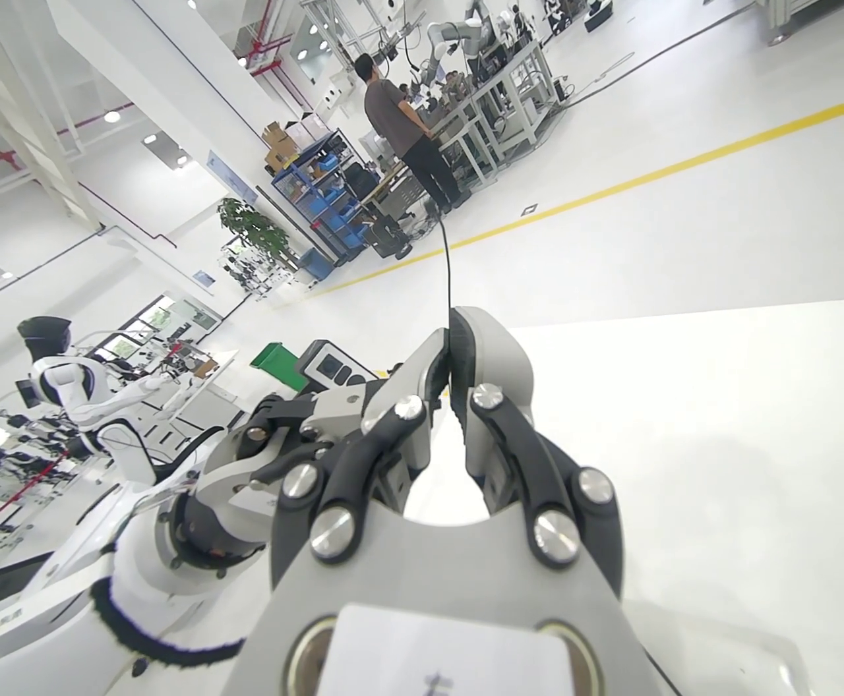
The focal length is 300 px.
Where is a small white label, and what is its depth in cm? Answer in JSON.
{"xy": [382, 651], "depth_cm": 4.4}
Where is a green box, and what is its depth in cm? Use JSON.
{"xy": [277, 361], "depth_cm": 230.4}
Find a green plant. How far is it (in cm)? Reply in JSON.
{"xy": [239, 216], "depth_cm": 477.4}
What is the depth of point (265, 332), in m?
4.52
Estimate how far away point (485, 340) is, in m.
0.10
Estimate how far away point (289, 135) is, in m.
4.15
